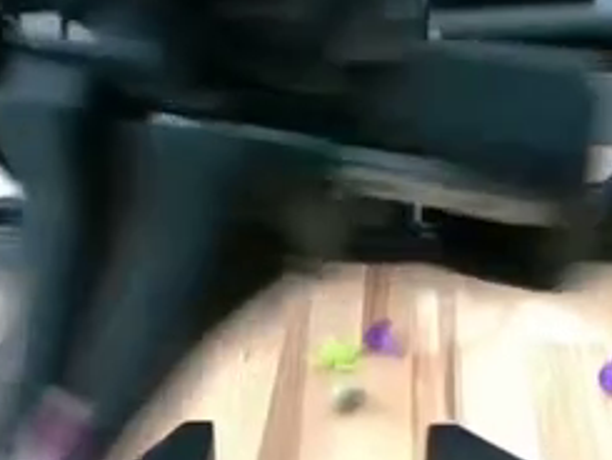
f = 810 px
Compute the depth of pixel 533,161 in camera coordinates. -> Maybe 140 millimeters.
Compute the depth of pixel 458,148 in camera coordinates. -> Maybe 143 millimeters.
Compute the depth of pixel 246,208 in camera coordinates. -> Maybe 164 millimeters.
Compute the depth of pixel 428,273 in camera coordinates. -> Maybe 516 millimeters.
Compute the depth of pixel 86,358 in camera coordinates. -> Maybe 163 millimeters.
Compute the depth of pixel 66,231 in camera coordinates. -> Maybe 167 millimeters.
